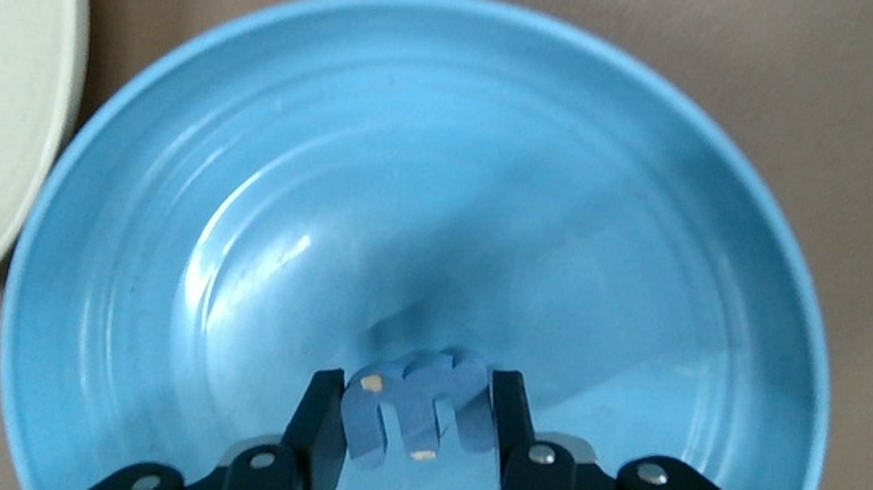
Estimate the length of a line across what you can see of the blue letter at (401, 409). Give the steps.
True size ≈ 3.5 cm
Edge pixels: (341, 417), (490, 398)
Size in pixels = √((490 - 341)² + (417 - 398)²) = 150 px
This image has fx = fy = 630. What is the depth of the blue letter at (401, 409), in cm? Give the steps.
Distance from the camera = focal length · true size / size in pixels = 630 · 3.5 / 150 = 14.7 cm
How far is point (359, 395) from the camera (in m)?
0.14
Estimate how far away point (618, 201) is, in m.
0.16
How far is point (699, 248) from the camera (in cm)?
15.6
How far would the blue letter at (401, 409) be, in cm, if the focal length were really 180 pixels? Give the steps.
Distance from the camera = focal length · true size / size in pixels = 180 · 3.5 / 150 = 4.2 cm
